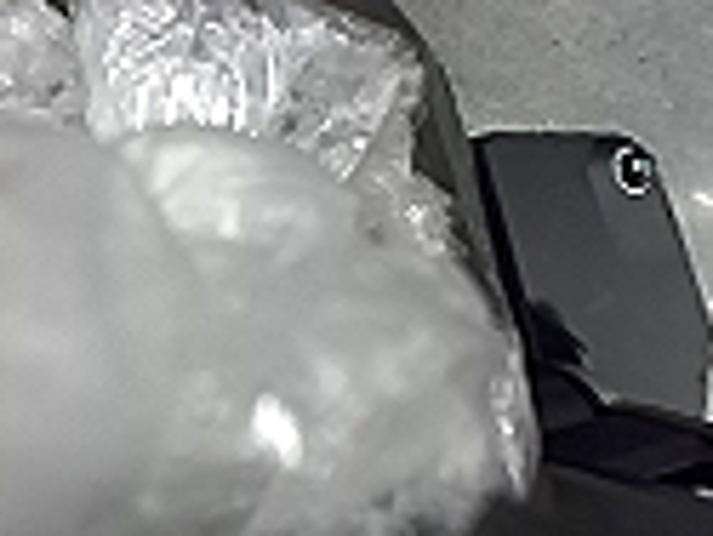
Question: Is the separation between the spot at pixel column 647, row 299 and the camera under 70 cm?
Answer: Yes

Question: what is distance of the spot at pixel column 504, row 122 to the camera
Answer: It's about 92.8 cm away.

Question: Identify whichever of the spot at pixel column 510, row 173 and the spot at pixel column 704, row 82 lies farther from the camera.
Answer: The spot at pixel column 704, row 82 is farther.

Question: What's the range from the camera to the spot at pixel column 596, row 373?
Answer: Somewhere near 51.4 cm.

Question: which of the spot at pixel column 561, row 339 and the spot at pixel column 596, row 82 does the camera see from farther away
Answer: Probably the spot at pixel column 596, row 82.

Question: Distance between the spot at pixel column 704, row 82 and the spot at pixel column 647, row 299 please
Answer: roughly 83.1 cm

